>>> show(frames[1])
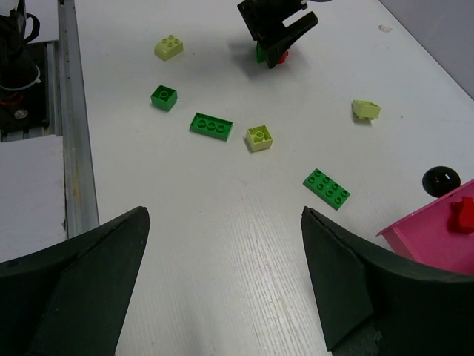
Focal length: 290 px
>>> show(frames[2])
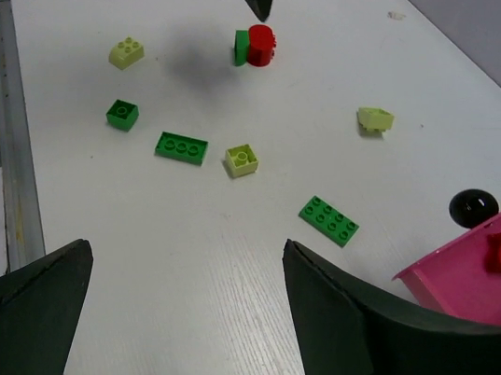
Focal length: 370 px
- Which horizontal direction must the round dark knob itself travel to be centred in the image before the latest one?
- left
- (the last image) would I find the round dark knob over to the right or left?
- right
